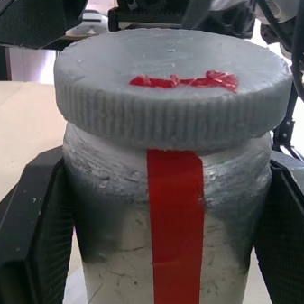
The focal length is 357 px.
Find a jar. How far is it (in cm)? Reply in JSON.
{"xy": [170, 277], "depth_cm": 7.3}
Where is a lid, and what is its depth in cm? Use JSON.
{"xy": [170, 97], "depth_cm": 5.8}
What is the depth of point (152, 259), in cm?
7.1
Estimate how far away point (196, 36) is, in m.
0.091
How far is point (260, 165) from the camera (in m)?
0.069
